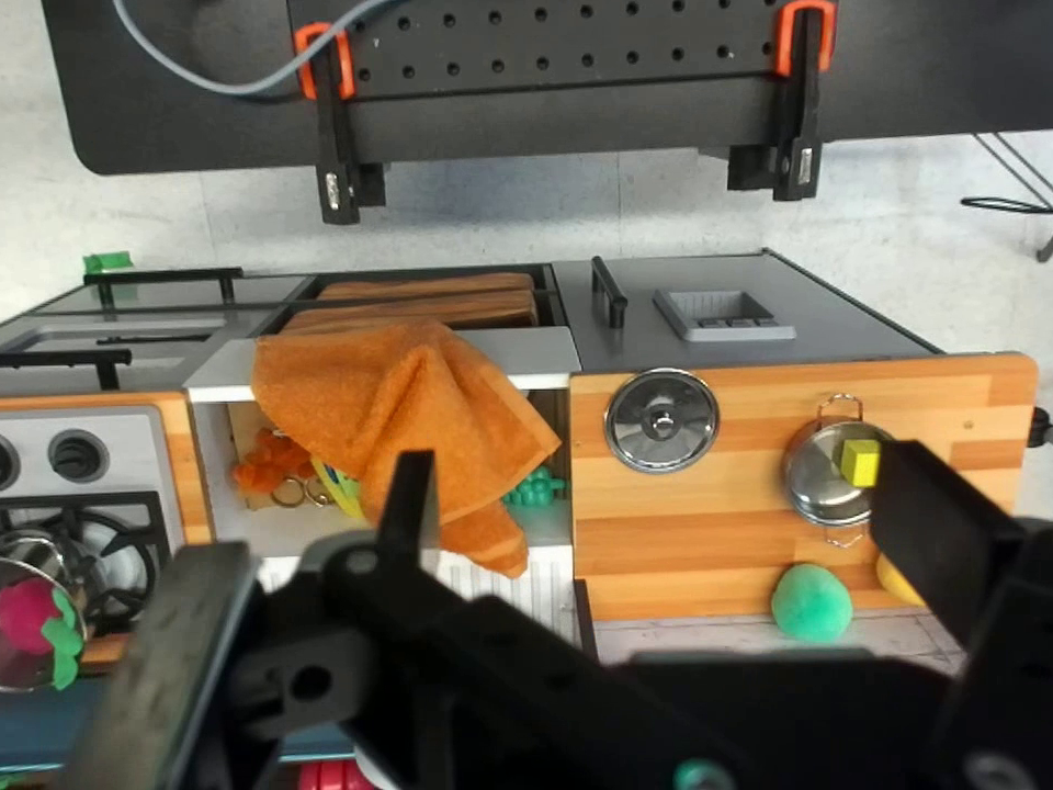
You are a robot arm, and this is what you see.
> Scanning the photo from its left edge to its right, does the centre come before or after the plain green ball?
before
> If this photo were flipped upside down, would the lid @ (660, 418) appear below the plain green ball?
yes
